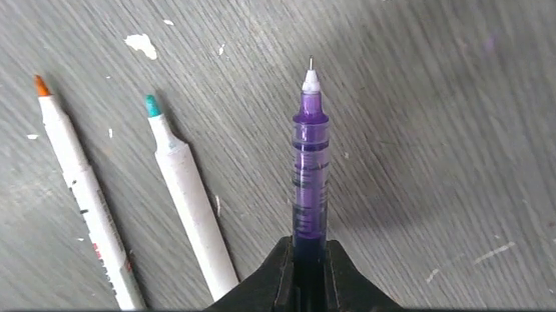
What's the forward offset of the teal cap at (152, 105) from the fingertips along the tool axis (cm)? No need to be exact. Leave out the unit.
3
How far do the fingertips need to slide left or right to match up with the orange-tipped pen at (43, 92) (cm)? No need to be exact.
9 left
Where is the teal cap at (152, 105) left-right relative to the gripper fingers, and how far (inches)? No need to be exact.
2 left
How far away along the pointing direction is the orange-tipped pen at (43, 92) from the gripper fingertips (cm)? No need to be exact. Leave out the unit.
3
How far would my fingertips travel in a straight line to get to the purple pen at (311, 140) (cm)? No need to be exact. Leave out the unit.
6
